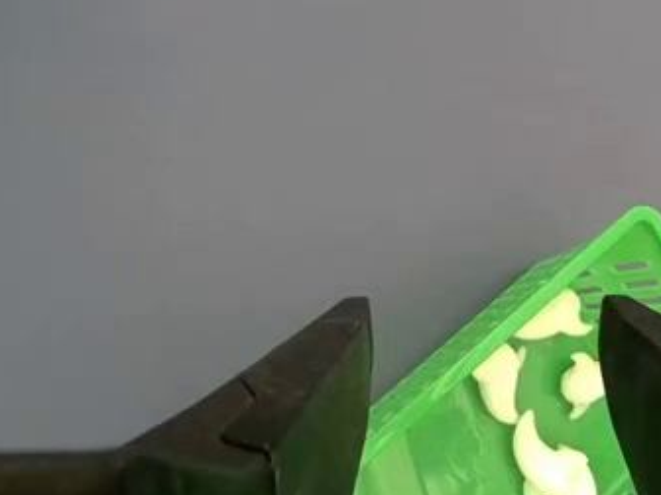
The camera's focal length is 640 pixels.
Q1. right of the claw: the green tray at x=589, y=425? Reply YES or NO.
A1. YES.

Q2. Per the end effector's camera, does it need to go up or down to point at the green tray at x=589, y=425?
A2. down

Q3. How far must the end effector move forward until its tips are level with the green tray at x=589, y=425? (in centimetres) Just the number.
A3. 10.0

